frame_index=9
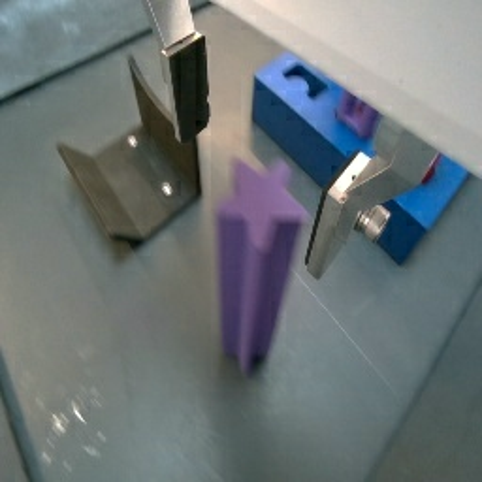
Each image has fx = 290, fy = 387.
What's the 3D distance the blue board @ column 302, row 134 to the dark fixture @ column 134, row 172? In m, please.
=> It's about 0.196 meters.
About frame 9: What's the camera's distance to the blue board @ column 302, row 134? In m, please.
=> 0.333 meters, roughly.
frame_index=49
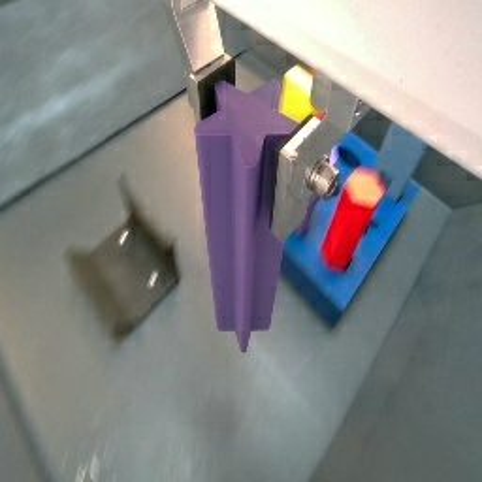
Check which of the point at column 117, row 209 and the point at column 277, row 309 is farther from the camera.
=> The point at column 117, row 209.
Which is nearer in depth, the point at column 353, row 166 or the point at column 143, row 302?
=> The point at column 143, row 302 is nearer.
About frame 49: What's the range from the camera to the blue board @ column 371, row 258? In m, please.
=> 0.401 meters or so.
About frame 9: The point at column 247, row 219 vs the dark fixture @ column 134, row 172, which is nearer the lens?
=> The point at column 247, row 219 is in front.
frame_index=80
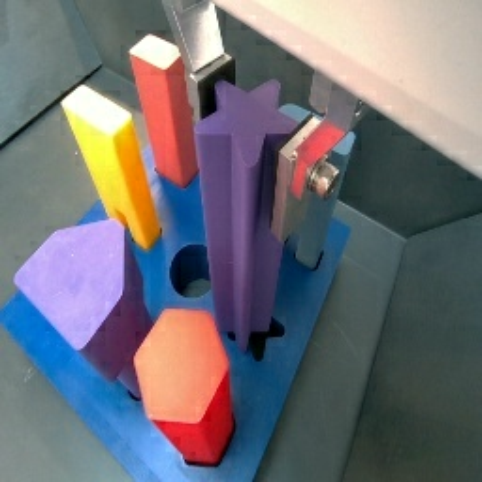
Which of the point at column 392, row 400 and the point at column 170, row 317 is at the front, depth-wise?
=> Looks like the point at column 170, row 317.
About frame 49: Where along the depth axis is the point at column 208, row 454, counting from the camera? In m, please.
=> Its depth is about 0.336 meters.
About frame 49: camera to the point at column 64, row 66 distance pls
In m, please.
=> Approximately 0.505 meters.
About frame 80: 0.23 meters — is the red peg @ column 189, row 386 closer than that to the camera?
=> Yes
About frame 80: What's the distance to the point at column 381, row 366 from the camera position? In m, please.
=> The depth is 0.260 meters.
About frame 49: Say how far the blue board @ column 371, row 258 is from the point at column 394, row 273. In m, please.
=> I'd say 0.078 meters.
